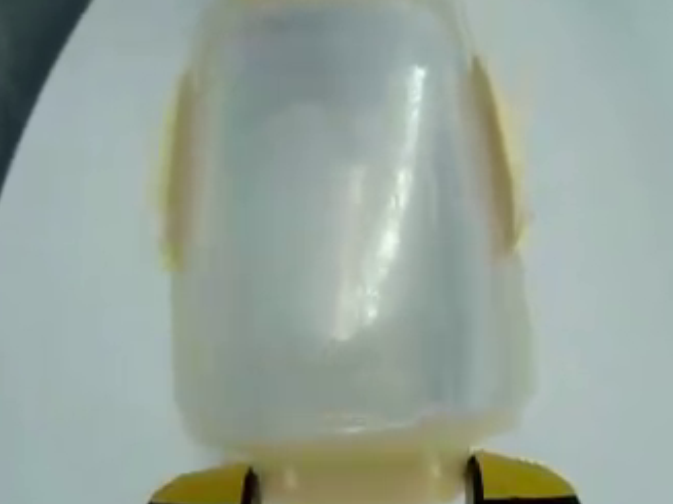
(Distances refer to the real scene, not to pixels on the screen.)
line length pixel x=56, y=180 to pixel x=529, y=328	28.0 cm.
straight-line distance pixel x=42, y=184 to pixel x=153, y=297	11.0 cm.
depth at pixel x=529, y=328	20.5 cm.
